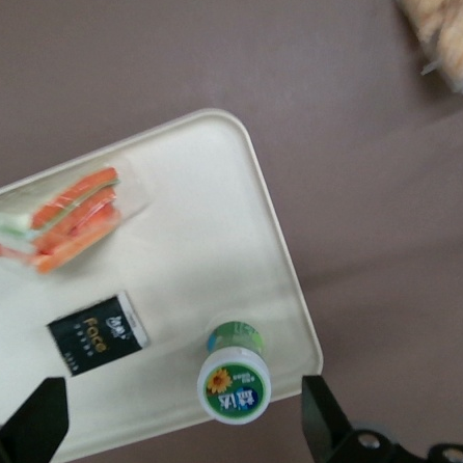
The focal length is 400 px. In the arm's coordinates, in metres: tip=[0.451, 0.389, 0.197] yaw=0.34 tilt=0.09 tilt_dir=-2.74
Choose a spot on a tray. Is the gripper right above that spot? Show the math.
Tray: pixel (200, 262)
Going straight down, the gripper lands at: (224, 269)
Gap right in the picture: about -0.022 m
Gap up in the picture: about 0.008 m
Picture right, in the arm's axes = (cos(yaw), sin(yaw)) = (cos(0.34), sin(0.34)) = (0.943, 0.333)
Picture up, in the arm's axes = (-sin(yaw), cos(yaw)) = (-0.333, 0.943)
Move = gap right * picture right + gap up * picture up = -0.022 * (0.943, 0.333) + 0.008 * (-0.333, 0.943) = (-0.023, 0.000) m
Goal = tip + move = (0.451, 0.389) + (-0.023, 0.000) = (0.428, 0.389) m
Length of the move = sqrt((-0.023)^2 + 0.000^2) = 0.023 m
Lined up (within 0.02 m)? 0.023 >= 0.02, so no
